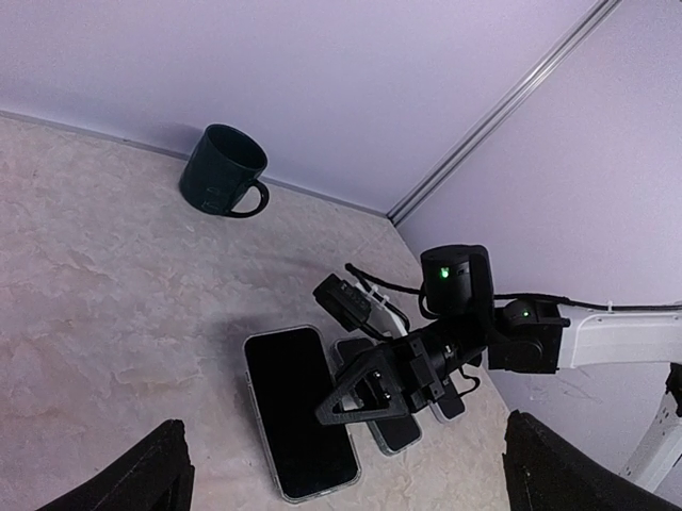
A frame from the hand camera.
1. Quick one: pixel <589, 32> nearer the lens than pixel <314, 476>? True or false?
false
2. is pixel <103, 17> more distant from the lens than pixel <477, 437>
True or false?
false
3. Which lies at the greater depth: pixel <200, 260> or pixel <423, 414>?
pixel <423, 414>
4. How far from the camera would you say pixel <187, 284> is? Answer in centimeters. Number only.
35.7
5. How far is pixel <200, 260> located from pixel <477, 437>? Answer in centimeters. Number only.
47.0
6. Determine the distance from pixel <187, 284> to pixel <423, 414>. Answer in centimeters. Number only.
33.9
